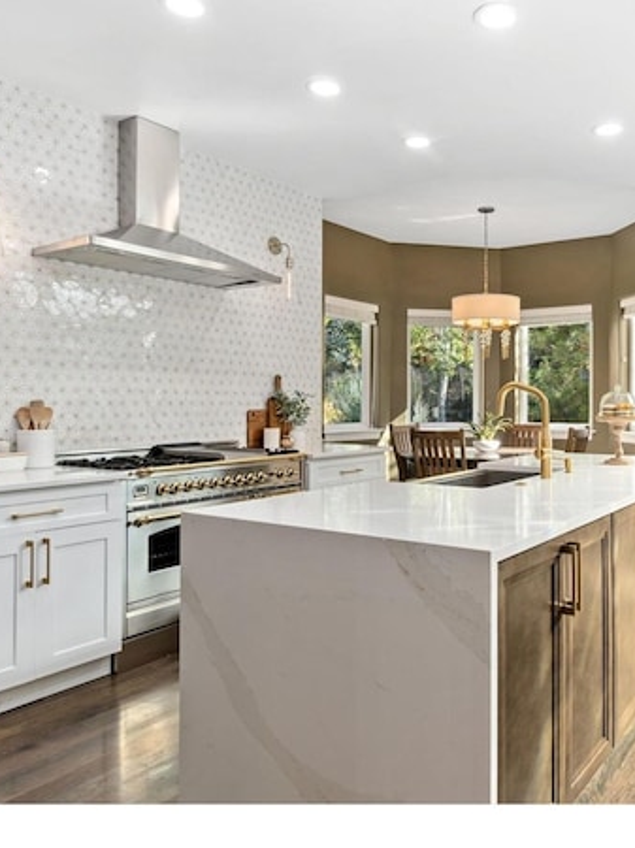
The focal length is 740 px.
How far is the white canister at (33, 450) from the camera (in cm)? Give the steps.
Edges: (34, 429), (34, 469)
True size ≈ 16.8 cm
Size in pixels = 469 - 429 = 40 px
Depth = focal length * true size / size in pixels = 740 * 16.8 / 40 = 310.8 cm
